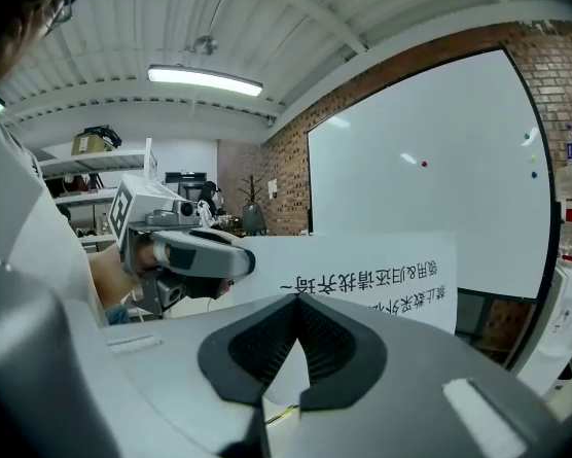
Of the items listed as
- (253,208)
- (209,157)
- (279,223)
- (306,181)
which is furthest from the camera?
(209,157)

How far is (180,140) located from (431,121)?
16.889 feet

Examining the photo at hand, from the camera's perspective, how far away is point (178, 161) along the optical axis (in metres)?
3.720

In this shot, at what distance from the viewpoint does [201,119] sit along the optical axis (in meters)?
1.996

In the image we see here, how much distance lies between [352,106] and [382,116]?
20.2cm

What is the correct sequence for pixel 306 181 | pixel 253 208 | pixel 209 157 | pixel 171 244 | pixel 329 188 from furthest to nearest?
pixel 209 157, pixel 253 208, pixel 306 181, pixel 329 188, pixel 171 244

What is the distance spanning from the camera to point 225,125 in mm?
2211

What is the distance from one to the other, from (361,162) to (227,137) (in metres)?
2.582

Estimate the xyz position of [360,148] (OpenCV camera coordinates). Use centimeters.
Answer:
(36.3, -39.5, 65.6)

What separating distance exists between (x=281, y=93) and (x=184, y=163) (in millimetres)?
3423

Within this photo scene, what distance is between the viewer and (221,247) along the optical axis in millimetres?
133

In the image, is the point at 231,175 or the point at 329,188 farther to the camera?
the point at 231,175

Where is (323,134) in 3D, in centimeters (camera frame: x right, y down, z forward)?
(22.7, -59.1, 85.2)

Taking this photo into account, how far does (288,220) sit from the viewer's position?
2.293 meters

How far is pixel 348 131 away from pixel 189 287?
2.975 feet

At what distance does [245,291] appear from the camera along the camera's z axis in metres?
0.148

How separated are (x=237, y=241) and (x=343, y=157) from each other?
0.807 m

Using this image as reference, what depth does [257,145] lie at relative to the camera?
3.000 meters

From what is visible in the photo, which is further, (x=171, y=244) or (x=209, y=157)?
(x=209, y=157)

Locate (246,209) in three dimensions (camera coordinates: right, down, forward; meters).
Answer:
(-0.587, -0.285, 2.268)

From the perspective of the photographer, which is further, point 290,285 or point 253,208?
point 253,208

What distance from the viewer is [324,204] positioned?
3.049 feet

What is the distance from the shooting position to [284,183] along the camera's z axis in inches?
89.44
